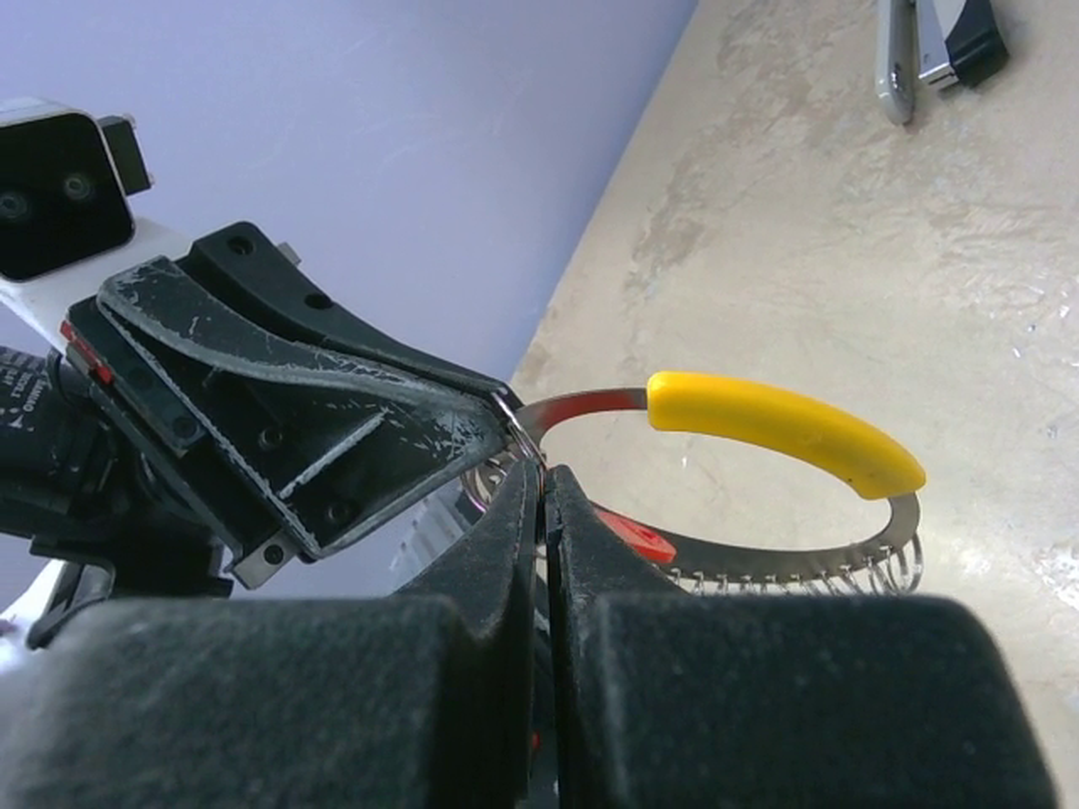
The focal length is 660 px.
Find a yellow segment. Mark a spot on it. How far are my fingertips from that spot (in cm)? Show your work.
Where the fingertips would meet: pixel (545, 483), depth ≈ 15.0 cm
Yellow segment: pixel (796, 425), depth ≈ 15.0 cm
Forward = object depth − fingertip depth = 15.0 − 15.0 = 0.0 cm
Right of the fingertips ≈ 5.7 cm
Down from the fingertips ≈ -1.3 cm
Distance = √(forward² + right² + down²) = √(0.0² + 5.7² + (-1.3)²) = 5.8 cm
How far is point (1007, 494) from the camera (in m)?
0.294
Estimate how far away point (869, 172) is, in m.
0.419
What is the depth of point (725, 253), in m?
0.503
